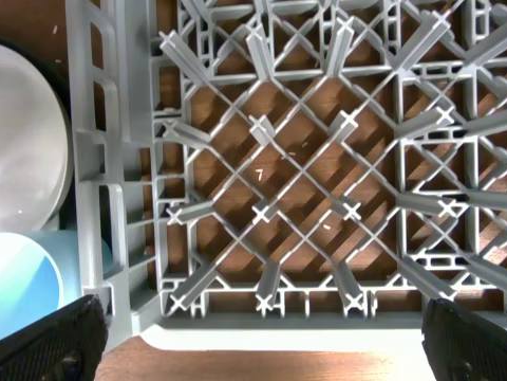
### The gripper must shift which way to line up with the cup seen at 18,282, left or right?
left

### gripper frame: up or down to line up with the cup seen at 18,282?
down

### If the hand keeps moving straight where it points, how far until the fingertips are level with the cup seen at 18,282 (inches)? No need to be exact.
6 in

